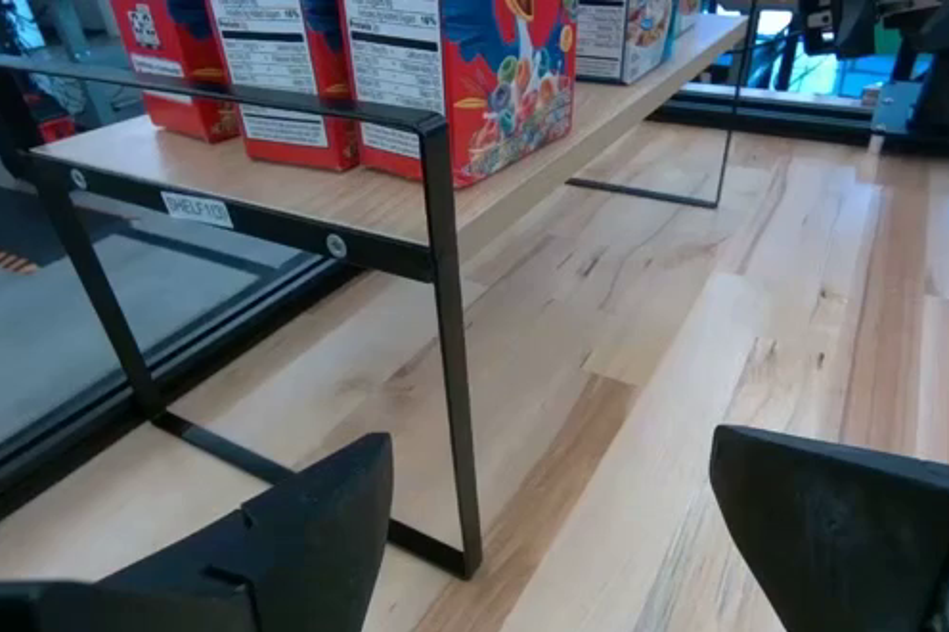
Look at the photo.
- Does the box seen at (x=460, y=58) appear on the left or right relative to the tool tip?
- From what I can see, left.
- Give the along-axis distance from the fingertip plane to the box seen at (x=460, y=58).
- Roughly 9.6 centimeters.
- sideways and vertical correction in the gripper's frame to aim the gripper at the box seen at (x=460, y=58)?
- Go 2.0 centimeters left and 7.3 centimeters up.
